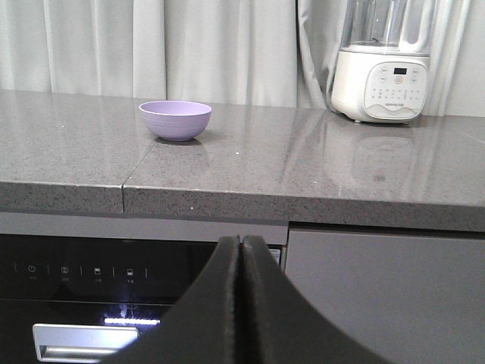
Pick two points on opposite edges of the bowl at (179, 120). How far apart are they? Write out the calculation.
Physical size ≈ 11.4 cm
Edge pixels: (144, 120), (208, 120)
Size in the image = 208 - 144 = 64 px
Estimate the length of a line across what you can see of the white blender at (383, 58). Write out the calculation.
Physical size ≈ 20.5 cm
Edge pixels: (339, 55), (428, 63)
Size in the image = √((428 - 339)² + (63 - 55)²) = 89 px
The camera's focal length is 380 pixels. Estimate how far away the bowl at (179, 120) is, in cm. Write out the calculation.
Depth = focal length · physical size / size in the image = 380 · 11.4 / 64 = 67.7 cm
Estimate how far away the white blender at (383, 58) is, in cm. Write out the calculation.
Depth = focal length · physical size / size in the image = 380 · 20.5 / 89 = 87.5 cm
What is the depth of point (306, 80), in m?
1.081
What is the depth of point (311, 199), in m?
0.500
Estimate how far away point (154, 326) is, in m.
0.070
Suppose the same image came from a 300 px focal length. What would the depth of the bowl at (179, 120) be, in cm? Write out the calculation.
Depth = focal length · physical size / size in the image = 300 · 11.4 / 64 = 53.4 cm
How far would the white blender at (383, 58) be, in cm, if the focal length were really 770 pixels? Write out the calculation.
Depth = focal length · physical size / size in the image = 770 · 20.5 / 89 = 177.4 cm
